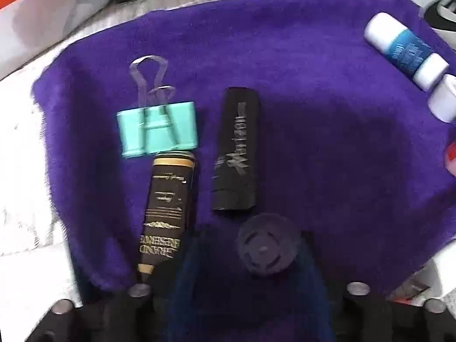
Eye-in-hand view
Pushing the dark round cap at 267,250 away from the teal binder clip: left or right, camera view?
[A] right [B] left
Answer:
A
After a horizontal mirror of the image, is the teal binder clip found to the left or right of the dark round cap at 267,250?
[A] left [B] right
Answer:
B
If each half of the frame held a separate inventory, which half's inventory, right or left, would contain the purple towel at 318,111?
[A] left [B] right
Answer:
B
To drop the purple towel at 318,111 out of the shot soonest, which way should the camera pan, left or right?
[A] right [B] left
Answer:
B
